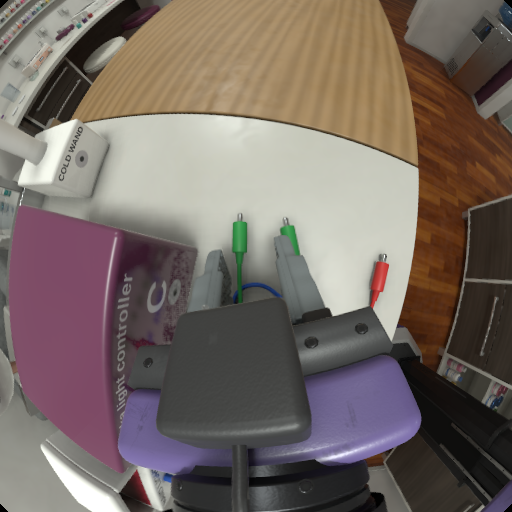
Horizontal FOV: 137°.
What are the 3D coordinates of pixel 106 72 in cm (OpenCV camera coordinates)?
(-30.2, -37.1, 24.2)

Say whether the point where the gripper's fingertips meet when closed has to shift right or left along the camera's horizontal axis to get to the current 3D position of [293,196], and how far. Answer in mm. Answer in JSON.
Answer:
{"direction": "right", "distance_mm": 40}

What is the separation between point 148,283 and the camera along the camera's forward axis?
122mm

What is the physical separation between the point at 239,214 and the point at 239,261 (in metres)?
0.043

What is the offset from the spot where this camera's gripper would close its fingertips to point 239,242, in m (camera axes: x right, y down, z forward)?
(-0.011, -0.014, 0.031)

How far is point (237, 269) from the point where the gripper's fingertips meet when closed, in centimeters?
4.0

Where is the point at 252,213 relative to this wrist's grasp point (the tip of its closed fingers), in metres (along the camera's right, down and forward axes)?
(0.000, -0.043, 0.046)

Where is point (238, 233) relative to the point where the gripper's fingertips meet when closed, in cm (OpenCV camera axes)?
(-1.2, -2.2, 3.2)

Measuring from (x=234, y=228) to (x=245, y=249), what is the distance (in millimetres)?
22

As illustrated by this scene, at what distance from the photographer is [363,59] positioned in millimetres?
204

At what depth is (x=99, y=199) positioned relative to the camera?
0.725 feet

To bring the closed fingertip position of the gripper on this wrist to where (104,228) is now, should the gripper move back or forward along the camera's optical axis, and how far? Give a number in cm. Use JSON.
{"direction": "back", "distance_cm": 6.9}

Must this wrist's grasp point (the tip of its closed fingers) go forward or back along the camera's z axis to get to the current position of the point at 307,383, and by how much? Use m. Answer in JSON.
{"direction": "back", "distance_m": 0.106}

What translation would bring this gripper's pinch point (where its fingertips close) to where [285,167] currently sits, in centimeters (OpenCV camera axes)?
(3.3, -9.2, 4.6)

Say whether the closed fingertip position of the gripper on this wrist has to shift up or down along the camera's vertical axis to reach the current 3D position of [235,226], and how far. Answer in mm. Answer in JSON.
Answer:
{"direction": "up", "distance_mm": 28}

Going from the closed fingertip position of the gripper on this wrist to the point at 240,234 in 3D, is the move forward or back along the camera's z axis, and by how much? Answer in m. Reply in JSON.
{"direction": "forward", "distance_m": 0.032}

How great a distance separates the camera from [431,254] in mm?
950

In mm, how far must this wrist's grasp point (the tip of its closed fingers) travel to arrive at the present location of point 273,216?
63

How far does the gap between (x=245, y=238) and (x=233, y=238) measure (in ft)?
0.036

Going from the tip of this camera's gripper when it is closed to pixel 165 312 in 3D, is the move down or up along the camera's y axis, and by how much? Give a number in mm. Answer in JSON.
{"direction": "down", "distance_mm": 42}
